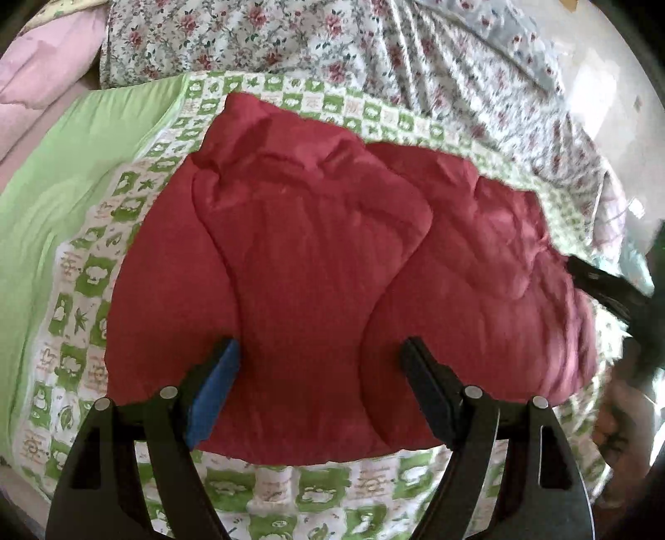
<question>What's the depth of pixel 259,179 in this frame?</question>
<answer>about 16.8 cm</answer>
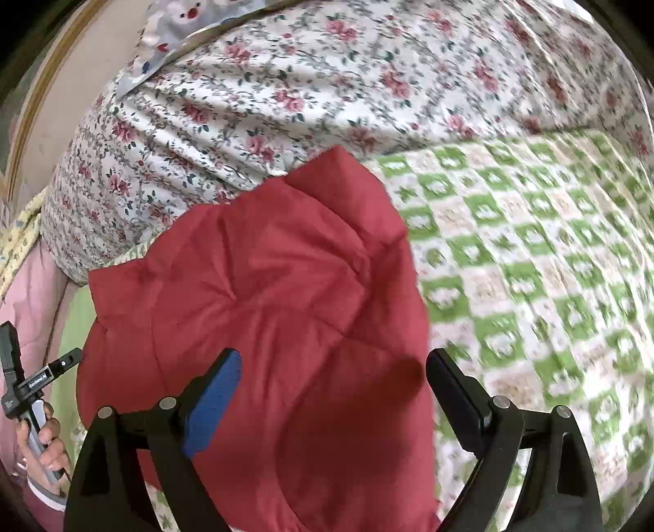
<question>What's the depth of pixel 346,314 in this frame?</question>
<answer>about 14.6 cm</answer>
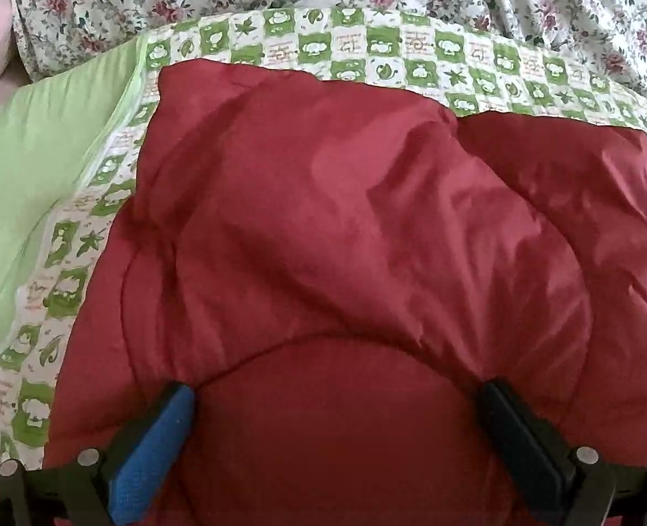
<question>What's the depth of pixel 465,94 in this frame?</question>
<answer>about 31.1 cm</answer>
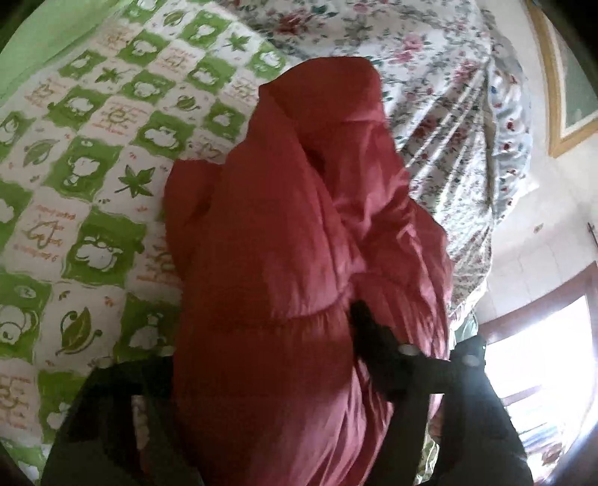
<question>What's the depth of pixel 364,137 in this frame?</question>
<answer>about 11.0 cm</answer>
